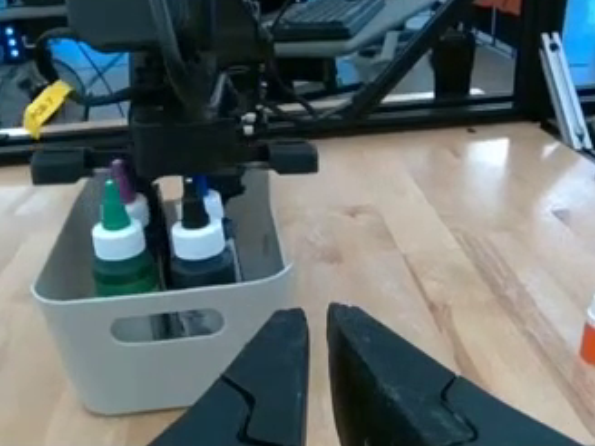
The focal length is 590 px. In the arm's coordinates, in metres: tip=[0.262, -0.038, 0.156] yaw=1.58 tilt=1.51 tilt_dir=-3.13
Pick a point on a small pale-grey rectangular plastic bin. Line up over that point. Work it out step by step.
Small pale-grey rectangular plastic bin: pixel (131, 376)
Spot straight below the gripper: below the picture
Gap right in the picture ~ -0.084 m
Gap up in the picture ~ 0.156 m
Picture right, in the arm's axes = (cos(yaw), sin(yaw)) = (cos(1.58), sin(1.58)) = (-0.009, 1.000)
Picture up, in the arm's axes = (-sin(yaw), cos(yaw)) = (-1.000, -0.009)
Move = gap right * picture right + gap up * picture up = -0.084 * (-0.009, 1.000) + 0.156 * (-1.000, -0.009) = (-0.155, -0.085) m
Target = tip + move = (0.262, -0.038) + (-0.155, -0.085) = (0.107, -0.123) m
Distance to move = sqrt((-0.155)**2 + (-0.085)**2) = 0.177 m
Already lined up (within 0.02 m)? 0.177 >= 0.02, so no
